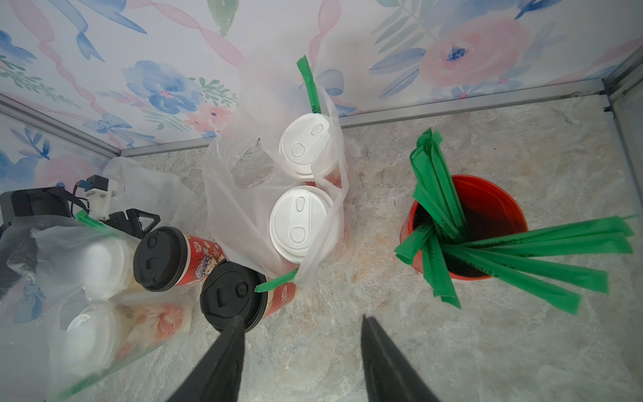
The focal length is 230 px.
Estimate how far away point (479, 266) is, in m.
0.226
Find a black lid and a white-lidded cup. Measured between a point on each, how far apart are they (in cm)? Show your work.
Black lid: at (161, 250), depth ≈ 32.2 cm
White-lidded cup: at (304, 140), depth ≈ 29.1 cm
Offset in the image plane ≈ 24.7 cm
Depth offset = 32.2 − 29.1 = 3.1 cm
Straight-line distance = √(offset in the image plane² + depth offset²) = √(24.7² + 3.1²) = 24.9 cm
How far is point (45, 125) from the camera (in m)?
0.594
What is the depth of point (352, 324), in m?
0.384
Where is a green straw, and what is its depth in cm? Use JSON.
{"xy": [315, 105], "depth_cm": 28.9}
